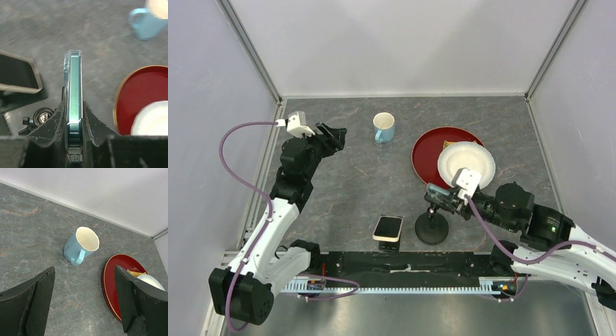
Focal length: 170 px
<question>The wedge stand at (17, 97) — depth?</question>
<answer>40.5 centimeters</answer>
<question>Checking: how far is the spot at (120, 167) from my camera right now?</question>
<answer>3.3 centimeters</answer>
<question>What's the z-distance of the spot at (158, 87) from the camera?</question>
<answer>49.9 centimeters</answer>
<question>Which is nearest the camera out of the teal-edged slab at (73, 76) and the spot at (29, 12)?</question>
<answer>The teal-edged slab at (73, 76)</answer>
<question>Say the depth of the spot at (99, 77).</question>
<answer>47.6 centimeters</answer>
